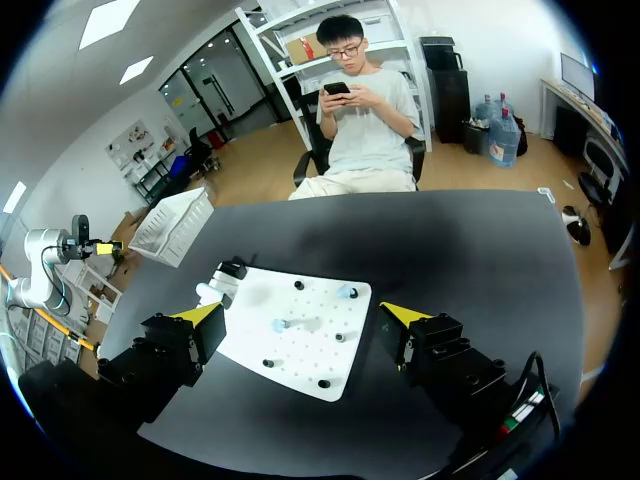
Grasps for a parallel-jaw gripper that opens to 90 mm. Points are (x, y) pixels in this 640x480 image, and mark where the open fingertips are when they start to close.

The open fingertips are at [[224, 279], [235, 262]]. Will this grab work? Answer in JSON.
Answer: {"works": true}

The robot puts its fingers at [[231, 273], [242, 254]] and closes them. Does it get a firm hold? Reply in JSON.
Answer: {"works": false, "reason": "finger_hits_object"}

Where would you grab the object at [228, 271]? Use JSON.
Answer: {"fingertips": [[230, 282], [241, 262]]}

